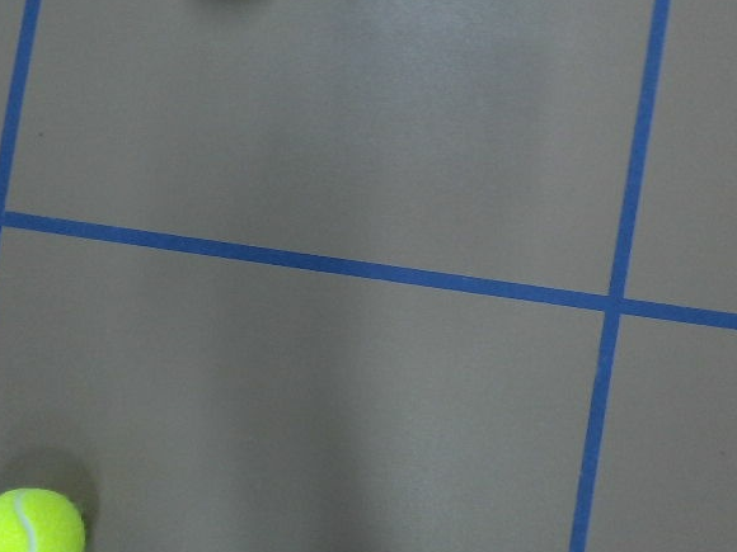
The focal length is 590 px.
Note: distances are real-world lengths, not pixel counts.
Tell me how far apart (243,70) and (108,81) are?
3.44 inches

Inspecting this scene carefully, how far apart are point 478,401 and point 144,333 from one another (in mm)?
218

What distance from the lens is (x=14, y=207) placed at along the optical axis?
0.378 metres

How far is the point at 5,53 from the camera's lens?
0.378 meters

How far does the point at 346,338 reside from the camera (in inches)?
14.83

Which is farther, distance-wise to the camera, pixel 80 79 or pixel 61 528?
pixel 80 79

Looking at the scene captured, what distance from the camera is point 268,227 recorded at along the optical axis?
0.377m

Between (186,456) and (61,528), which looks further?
(186,456)

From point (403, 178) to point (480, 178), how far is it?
4.9cm

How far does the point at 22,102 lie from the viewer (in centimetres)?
37.8

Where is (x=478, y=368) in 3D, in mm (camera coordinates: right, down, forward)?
(70, 59, 376)

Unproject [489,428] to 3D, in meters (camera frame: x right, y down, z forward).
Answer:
(0.077, 0.097, 0.376)

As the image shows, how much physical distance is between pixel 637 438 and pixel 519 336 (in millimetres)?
99

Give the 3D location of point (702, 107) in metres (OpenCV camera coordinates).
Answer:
(0.213, -0.108, 0.372)

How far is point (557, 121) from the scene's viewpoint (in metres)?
0.373

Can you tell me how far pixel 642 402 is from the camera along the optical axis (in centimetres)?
37.6

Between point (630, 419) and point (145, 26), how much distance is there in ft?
1.315

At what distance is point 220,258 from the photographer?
1.237 ft

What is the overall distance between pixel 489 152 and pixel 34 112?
29.4 centimetres

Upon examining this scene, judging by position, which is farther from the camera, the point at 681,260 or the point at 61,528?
the point at 681,260

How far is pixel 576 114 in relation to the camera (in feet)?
1.224
